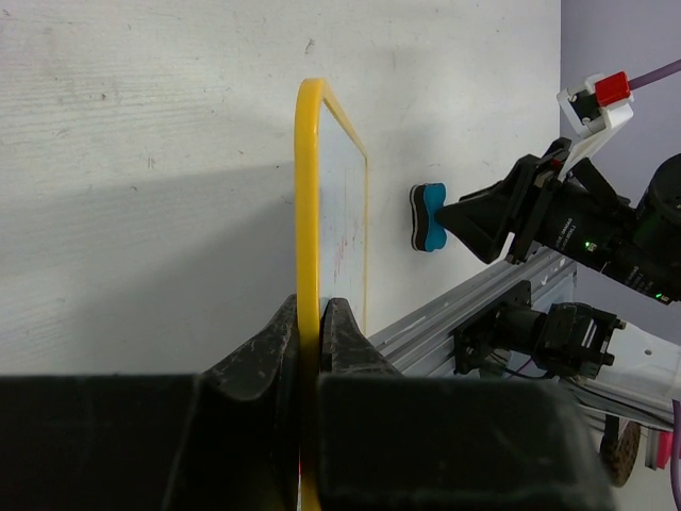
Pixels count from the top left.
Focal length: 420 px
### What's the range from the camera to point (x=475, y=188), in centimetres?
Point (x=475, y=188) sits about 52.3 centimetres away.

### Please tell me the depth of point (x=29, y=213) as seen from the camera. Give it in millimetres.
Approximately 229 millimetres.

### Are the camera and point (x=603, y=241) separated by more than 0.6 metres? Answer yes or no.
No.

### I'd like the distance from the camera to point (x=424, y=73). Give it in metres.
Maybe 0.431 metres.

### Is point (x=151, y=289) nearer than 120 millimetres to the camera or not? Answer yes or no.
No.

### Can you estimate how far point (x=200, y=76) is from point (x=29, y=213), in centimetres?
Just about 13.6 centimetres.

